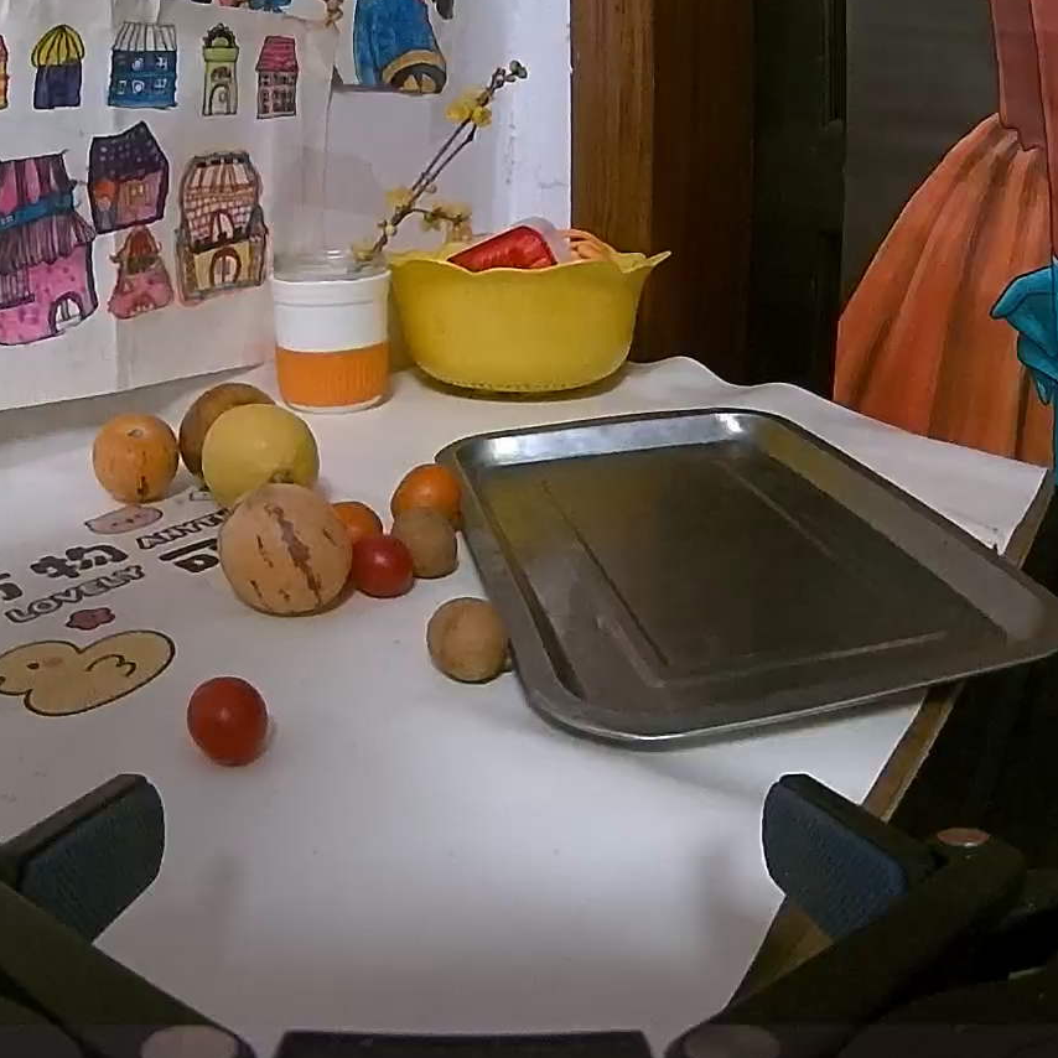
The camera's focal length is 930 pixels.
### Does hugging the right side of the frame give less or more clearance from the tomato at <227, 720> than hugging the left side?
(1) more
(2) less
1

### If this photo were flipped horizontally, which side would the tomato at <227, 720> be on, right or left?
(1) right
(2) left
1

